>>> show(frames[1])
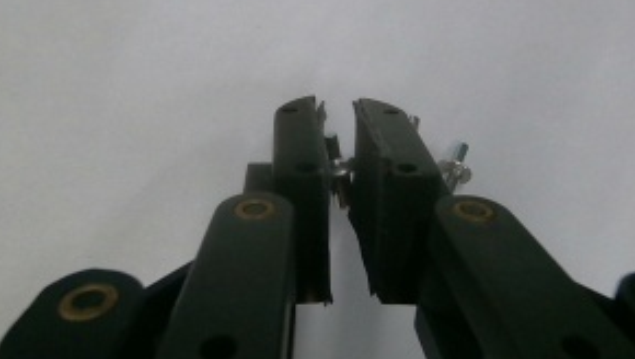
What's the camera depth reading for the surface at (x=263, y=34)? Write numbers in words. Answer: twelve centimetres
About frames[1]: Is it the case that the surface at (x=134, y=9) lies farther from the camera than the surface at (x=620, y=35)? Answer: no
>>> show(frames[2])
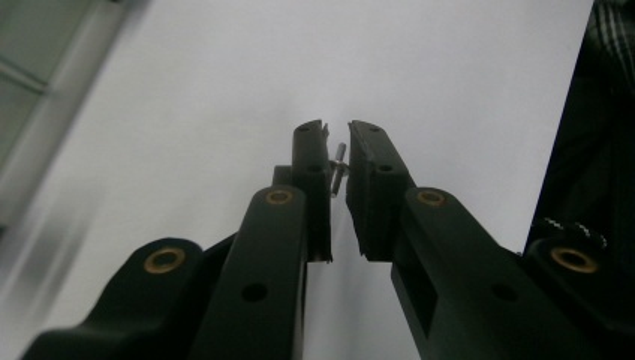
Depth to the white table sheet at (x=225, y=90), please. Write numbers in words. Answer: fourteen centimetres
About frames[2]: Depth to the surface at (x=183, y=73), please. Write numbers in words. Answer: fourteen centimetres
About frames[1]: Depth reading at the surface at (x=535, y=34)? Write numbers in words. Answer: fourteen centimetres
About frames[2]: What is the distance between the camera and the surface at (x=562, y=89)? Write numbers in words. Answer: seventeen centimetres
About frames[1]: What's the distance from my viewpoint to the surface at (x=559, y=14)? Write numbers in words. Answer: fourteen centimetres
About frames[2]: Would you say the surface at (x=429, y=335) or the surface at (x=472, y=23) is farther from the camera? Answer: the surface at (x=472, y=23)
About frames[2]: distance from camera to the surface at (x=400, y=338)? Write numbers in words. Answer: fourteen centimetres
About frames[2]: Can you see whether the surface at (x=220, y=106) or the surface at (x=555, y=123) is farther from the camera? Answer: the surface at (x=555, y=123)
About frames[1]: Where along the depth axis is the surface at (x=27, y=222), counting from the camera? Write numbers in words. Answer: eleven centimetres
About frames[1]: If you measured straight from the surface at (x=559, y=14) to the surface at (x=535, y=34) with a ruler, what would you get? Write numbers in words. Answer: one centimetre
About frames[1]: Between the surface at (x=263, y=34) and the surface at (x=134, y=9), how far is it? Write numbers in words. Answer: three centimetres
